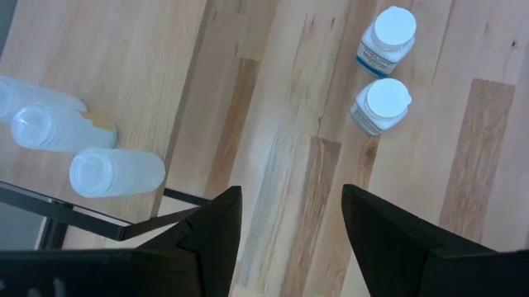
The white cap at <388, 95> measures 0.040 m across.
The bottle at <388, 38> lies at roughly 0.265 m from the camera.
